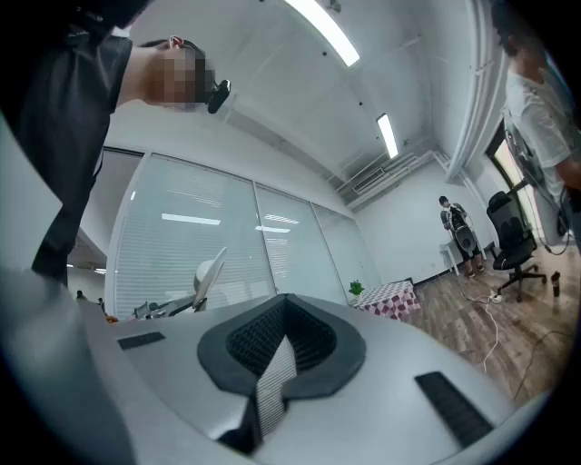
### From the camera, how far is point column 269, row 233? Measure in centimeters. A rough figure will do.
134

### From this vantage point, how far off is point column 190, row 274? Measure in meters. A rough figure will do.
0.72

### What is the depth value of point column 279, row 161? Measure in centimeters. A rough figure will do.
226

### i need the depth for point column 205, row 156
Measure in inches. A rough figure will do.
47

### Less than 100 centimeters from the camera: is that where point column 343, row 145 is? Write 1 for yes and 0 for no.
0

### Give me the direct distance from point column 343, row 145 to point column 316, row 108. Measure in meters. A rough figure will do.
1.08

